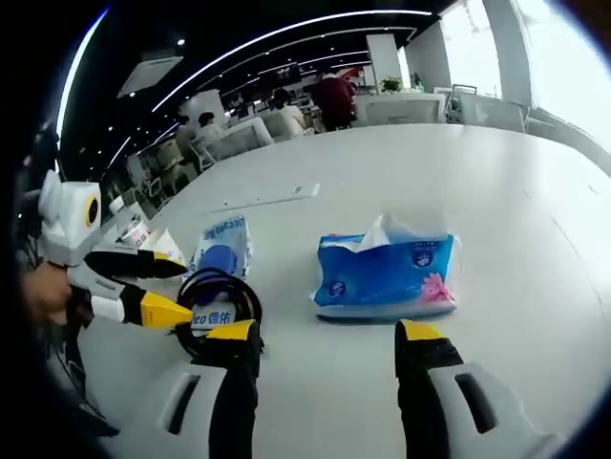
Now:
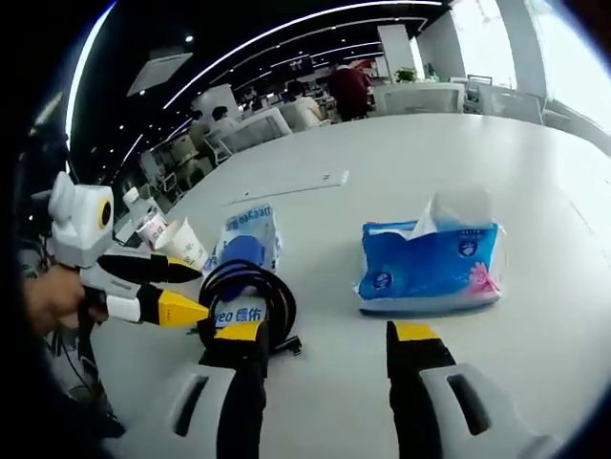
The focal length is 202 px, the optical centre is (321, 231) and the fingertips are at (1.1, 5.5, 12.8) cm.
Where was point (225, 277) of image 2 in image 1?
[199, 284]
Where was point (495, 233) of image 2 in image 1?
[450, 245]
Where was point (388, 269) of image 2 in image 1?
[343, 278]
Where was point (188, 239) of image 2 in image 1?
[168, 247]
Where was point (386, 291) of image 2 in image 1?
[340, 298]
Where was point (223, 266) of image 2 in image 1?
[198, 273]
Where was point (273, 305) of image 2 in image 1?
[241, 309]
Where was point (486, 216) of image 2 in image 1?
[440, 228]
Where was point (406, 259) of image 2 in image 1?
[359, 270]
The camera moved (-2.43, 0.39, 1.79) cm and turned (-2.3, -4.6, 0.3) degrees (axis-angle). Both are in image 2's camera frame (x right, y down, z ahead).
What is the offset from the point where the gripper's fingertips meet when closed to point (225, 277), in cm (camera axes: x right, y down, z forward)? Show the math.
In image 1: (199, 284)
Lens distortion: too large to triangulate
Estimated depth ≈ 22.2 cm
Right of the camera ≈ -11.7 cm
Down from the camera ≈ 5.6 cm
From the fingertips = (right, down, depth) − fingertips = (-11.7, 5.6, 22.2) − (1.1, 5.5, 12.8) = (-12.8, 0.1, 9.4) cm
Would the fingertips close on that exact spot? no
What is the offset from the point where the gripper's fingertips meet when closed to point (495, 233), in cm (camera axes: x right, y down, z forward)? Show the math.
In image 1: (450, 245)
Lens distortion: too large to triangulate
Estimated depth ≈ 13.5 cm
Right of the camera ≈ 16.0 cm
Down from the camera ≈ 0.2 cm
From the fingertips = (right, down, depth) − fingertips = (16.0, 0.2, 13.5) − (1.1, 5.5, 12.8) = (14.9, -5.3, 0.7) cm
Would the fingertips close on that exact spot? no
